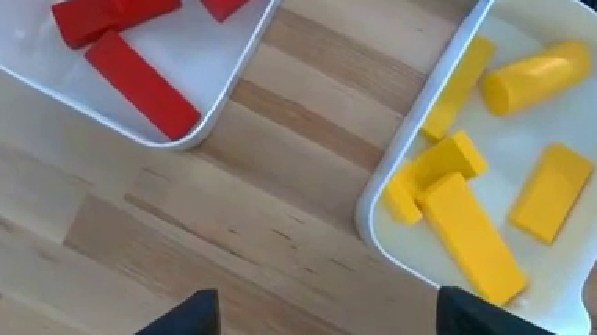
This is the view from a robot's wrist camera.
Which side edge of the frame is the red block at x=121, y=64 farthest from: left or right? -> right
Suppose the yellow block at x=549, y=196 got nudged directly toward the red block at x=121, y=64. Would it move to the left or right in the image? -> left
A scanner reads this picture one horizontal line at a time, beginning with the bottom line. Which of the red block at x=121, y=64 or the yellow block at x=549, y=196 does it reach first? -> the yellow block
